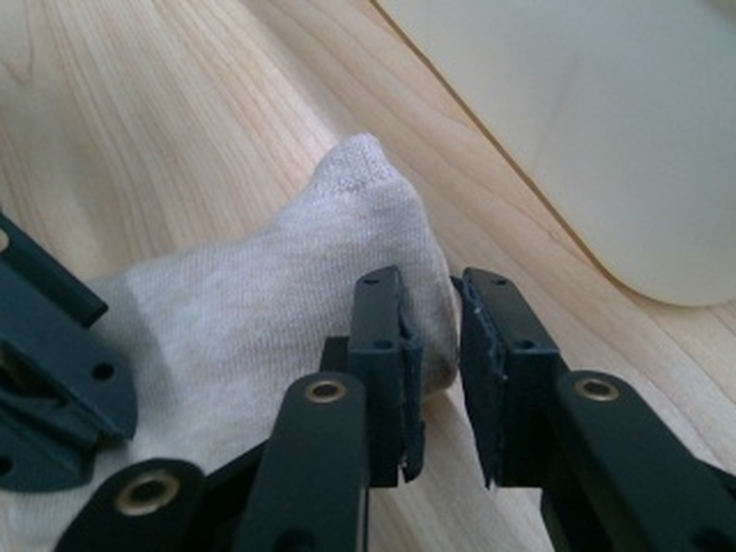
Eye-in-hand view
[request] How far does the camera sit from the surface at <217, 445>? No need to be exact. Don't use digits.
[reply] nine centimetres
[request] Relative to the camera, is the surface at <350, 401> nearer than the surface at <401, 520>?
[reply] yes
[request] Determine whether the surface at <155, 428> is located at a distance greater than 12 centimetres from the camera.
[reply] no
[request] From where this photo was taken, how far away is the surface at <580, 348>? No need to be exact. Don't use digits.
[reply] twelve centimetres
[request] From this vantage point, how far off is the surface at <557, 488>? No need to be exact. Don't use digits.
[reply] six centimetres
